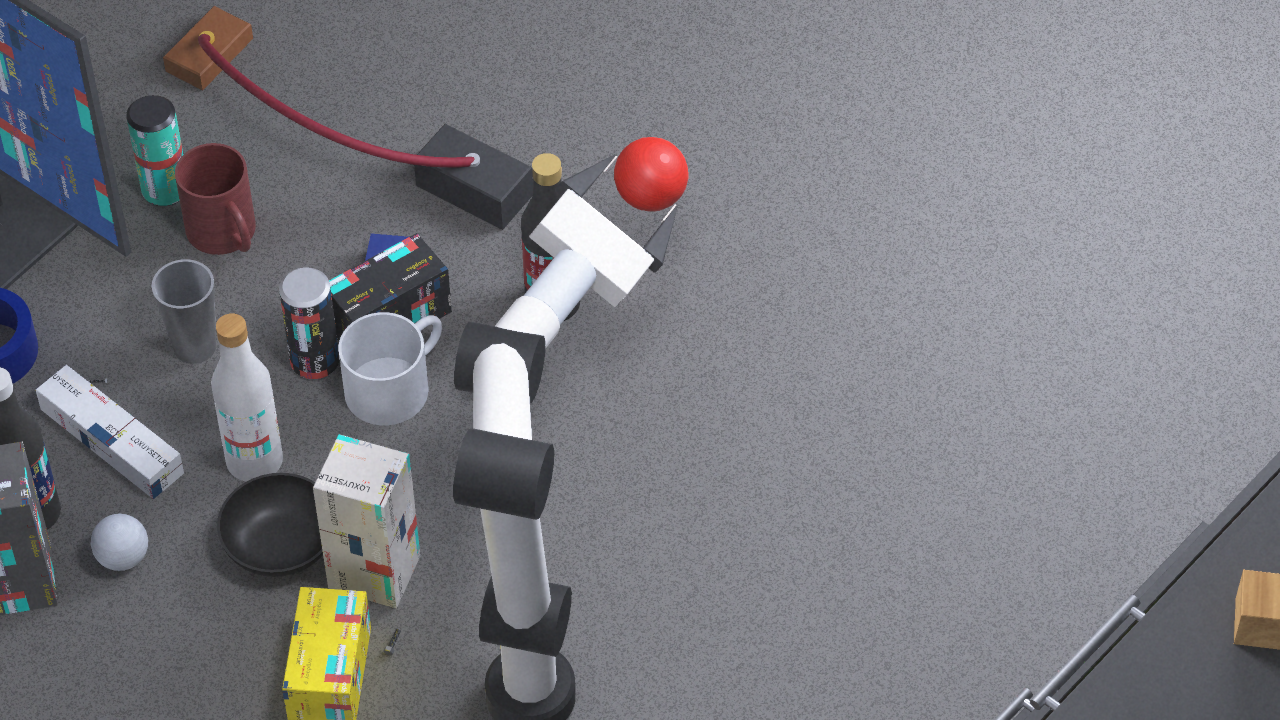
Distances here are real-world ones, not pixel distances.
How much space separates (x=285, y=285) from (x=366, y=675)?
0.424m

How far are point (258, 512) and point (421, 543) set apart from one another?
0.173 metres

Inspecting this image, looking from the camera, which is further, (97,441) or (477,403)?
(97,441)

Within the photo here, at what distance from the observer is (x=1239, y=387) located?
345.6 centimetres

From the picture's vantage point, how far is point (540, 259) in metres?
3.426

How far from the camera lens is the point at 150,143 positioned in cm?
352.2

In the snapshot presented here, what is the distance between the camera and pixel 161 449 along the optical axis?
11.055 feet

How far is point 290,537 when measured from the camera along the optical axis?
334.4 cm

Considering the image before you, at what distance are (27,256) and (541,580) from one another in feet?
2.822

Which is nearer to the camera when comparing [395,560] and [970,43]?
[395,560]

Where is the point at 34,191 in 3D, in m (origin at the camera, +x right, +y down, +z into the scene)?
(-0.641, -0.178, 3.432)

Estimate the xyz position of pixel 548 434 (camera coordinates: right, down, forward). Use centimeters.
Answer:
(-9.7, 7.9, 342.4)

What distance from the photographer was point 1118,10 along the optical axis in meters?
3.781

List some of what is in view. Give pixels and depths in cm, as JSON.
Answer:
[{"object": "bottle", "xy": [244, 404], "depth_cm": 328.0}, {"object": "cup", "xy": [187, 308], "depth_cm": 339.0}]

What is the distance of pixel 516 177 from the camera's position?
11.707ft

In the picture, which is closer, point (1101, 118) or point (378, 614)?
point (378, 614)

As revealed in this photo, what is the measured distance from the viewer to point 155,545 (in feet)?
10.970

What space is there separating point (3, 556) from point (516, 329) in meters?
0.560
